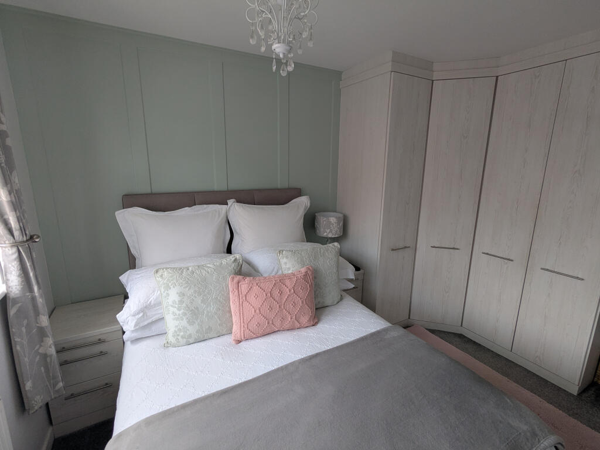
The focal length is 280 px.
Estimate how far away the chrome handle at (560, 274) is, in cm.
193.5
